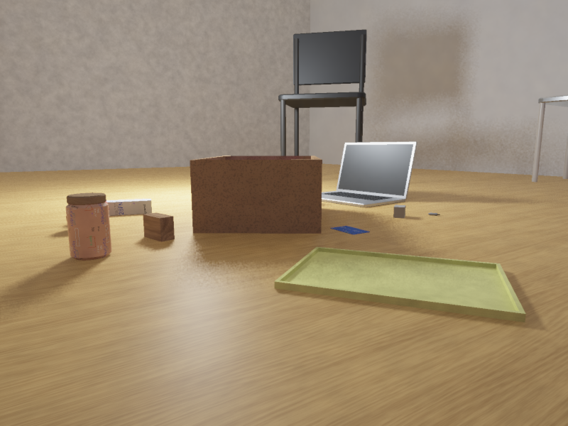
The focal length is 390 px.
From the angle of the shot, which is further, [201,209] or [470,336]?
[201,209]

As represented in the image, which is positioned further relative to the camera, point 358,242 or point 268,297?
point 358,242

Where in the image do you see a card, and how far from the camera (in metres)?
[350, 230], 0.943 metres

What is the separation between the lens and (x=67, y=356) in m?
0.379

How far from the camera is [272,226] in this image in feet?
2.997

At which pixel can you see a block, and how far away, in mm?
(399, 211), 1106 mm

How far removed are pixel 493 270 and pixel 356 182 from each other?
1.013m

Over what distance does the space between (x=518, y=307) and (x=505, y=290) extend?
0.077 metres

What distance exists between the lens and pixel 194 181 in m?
0.902

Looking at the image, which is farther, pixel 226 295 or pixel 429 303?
pixel 226 295

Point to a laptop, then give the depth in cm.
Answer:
(373, 174), 155.5 cm

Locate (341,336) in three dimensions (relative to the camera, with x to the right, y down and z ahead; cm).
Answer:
(6.1, 13.1, 41.8)

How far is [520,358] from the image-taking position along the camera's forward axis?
37.4 cm

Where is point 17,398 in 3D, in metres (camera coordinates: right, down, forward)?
(-0.214, 0.149, 0.316)

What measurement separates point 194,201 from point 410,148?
2.897 feet

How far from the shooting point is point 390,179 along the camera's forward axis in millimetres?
1491

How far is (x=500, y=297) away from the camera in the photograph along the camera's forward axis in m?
0.517

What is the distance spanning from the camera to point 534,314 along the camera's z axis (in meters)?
0.472

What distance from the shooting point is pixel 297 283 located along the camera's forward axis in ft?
1.802

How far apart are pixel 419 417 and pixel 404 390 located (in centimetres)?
3.4
